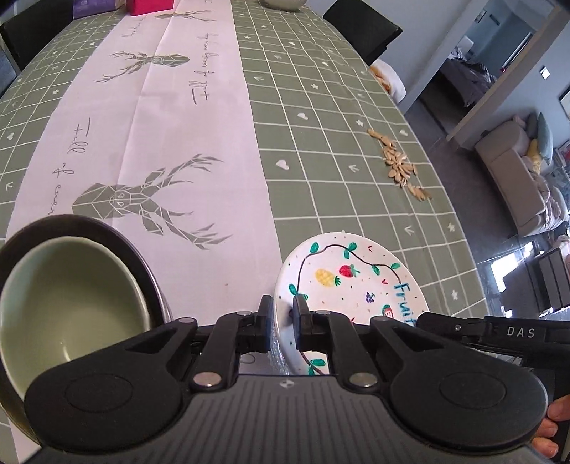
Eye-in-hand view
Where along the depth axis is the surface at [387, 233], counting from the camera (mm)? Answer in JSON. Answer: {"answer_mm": 293}
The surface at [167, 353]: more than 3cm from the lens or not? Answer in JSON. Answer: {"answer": true}
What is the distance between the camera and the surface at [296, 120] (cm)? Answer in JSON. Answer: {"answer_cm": 33.6}
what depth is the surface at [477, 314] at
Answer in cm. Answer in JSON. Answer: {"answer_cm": 28.6}
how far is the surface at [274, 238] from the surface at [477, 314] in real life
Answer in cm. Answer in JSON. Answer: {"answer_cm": 29.7}
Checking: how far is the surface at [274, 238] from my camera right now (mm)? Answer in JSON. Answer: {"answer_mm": 248}
